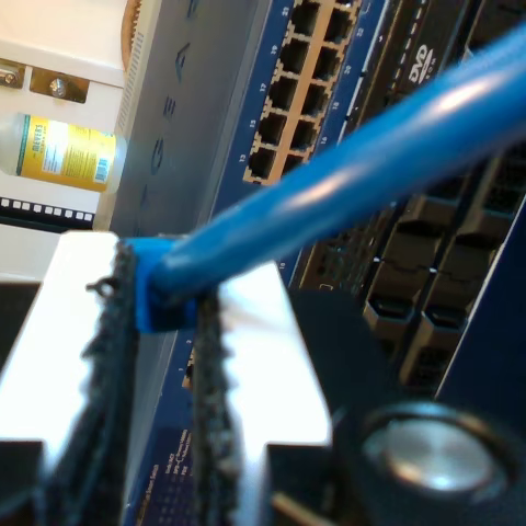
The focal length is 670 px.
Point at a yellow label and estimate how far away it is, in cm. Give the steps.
Location: (64, 153)
Edge pixels: (22, 145), (112, 163)
Size in pixels = sqrt((112 - 22)^2 + (163 - 145)^2) = 92 px
Real size: about 9.5 cm
Depth = focal length * real size / size in pixels = 670 * 9.5 / 92 = 69.2 cm
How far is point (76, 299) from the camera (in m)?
0.089
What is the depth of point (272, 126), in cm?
26.6
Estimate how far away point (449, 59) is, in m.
0.259
